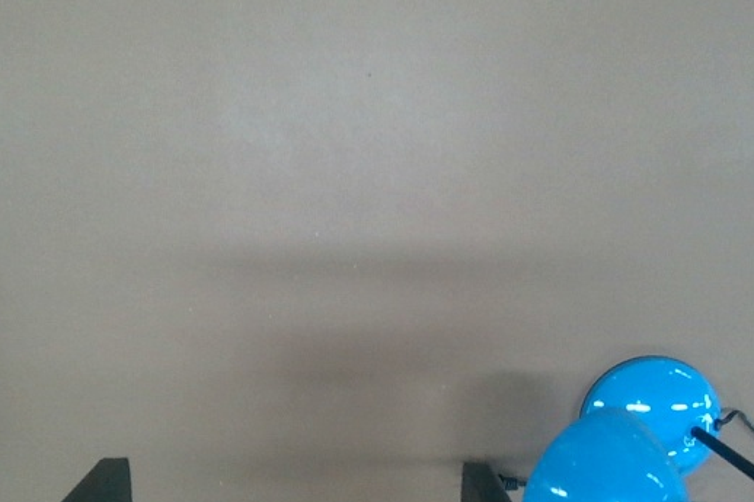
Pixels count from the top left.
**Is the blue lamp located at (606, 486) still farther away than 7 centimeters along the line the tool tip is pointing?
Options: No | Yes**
Yes

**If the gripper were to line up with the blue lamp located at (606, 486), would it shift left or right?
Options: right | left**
right

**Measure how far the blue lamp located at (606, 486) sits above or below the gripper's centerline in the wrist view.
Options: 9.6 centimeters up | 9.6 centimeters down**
9.6 centimeters down

